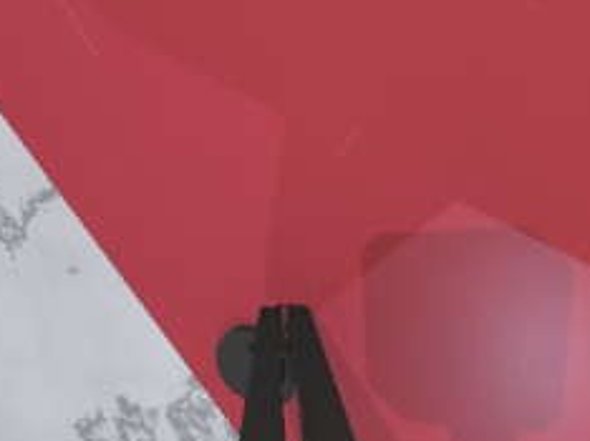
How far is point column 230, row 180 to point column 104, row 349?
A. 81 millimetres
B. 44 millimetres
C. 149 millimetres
A.

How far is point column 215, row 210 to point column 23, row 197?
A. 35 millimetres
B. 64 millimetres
B.

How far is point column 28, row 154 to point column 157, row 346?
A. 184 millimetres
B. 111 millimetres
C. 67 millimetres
C.

